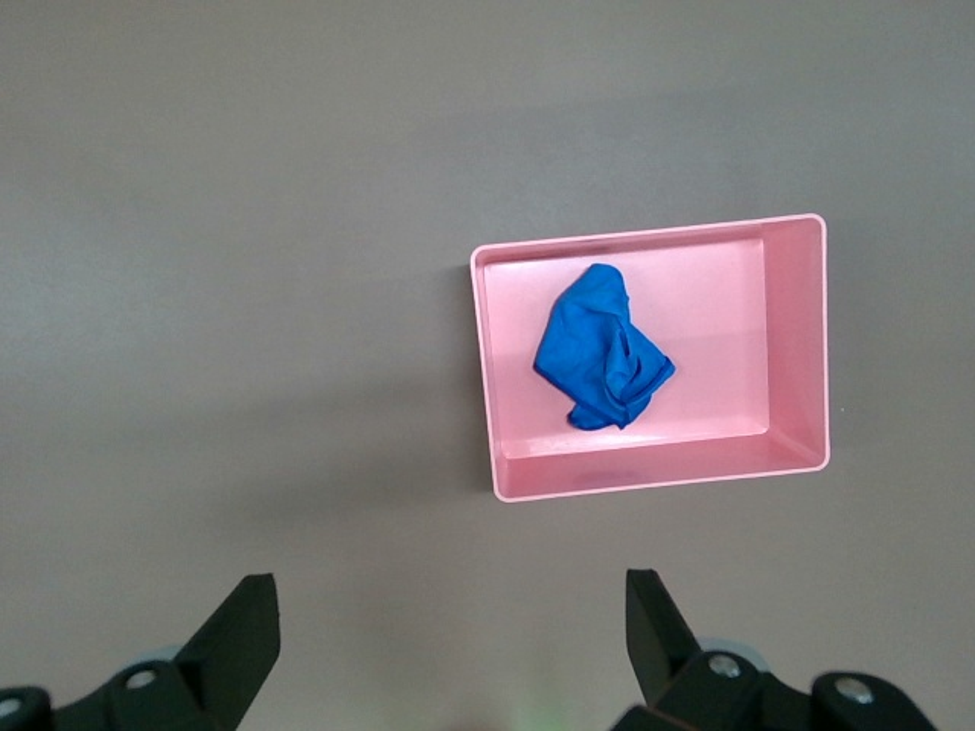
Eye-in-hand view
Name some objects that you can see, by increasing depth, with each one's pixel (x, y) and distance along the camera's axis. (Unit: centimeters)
1. blue cloth: [590, 349], 60.2 cm
2. pink plastic bin: [739, 309], 62.4 cm

